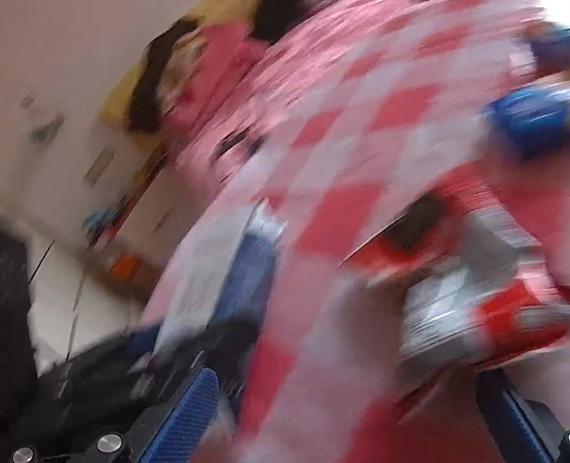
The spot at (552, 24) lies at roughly 15.1 centimeters from the camera.
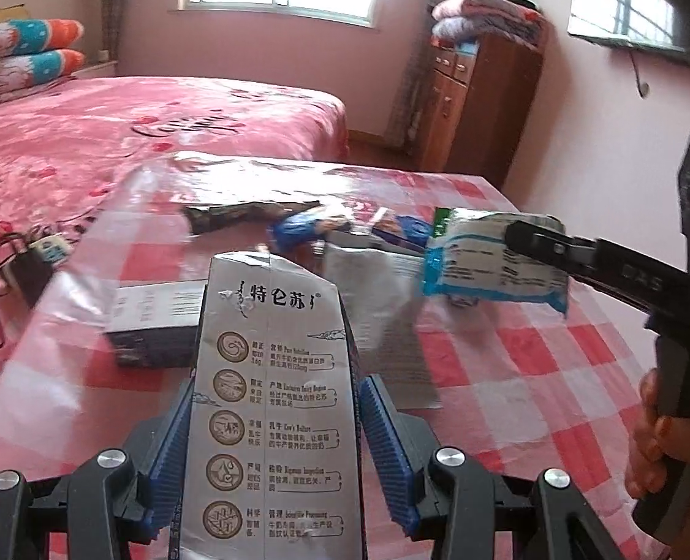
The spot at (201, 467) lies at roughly 8.8 centimeters from the camera.
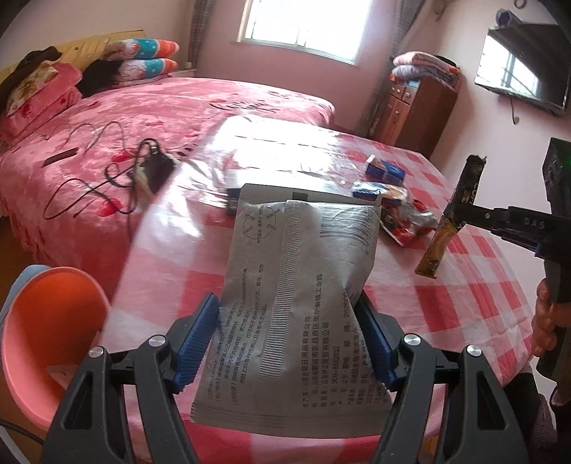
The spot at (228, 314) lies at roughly 10.4 centimeters from the camera.
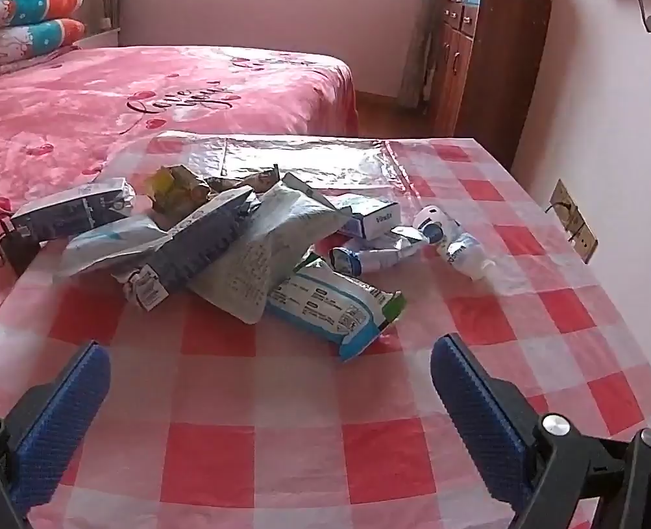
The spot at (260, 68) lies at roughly 129.7 centimeters from the camera.
